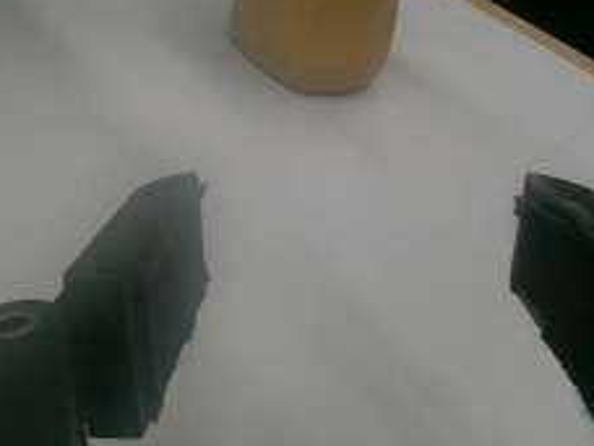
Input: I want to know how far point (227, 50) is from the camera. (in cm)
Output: 28.7
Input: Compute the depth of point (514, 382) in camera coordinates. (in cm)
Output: 18.3
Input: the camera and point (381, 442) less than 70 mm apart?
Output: no
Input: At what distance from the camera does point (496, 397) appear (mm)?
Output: 176
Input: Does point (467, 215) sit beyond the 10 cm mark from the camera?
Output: yes
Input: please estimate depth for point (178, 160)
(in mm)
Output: 217
